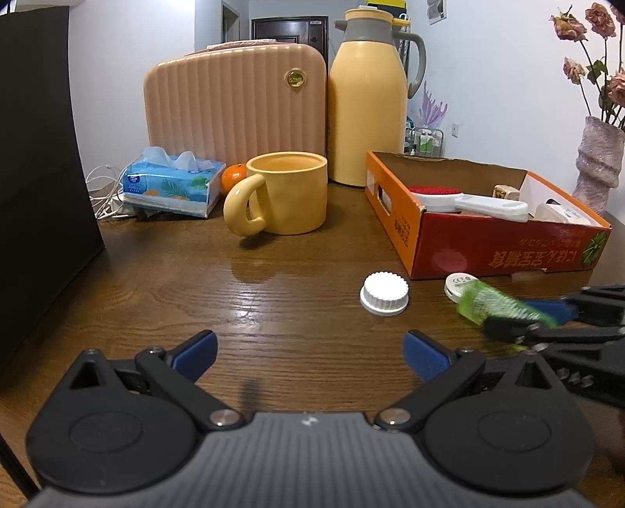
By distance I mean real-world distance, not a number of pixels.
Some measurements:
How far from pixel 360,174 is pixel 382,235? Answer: 167 mm
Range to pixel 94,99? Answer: 2054 mm
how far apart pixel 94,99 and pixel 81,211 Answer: 3122 mm
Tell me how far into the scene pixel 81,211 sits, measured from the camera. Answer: 267 mm
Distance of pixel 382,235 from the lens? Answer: 341 mm
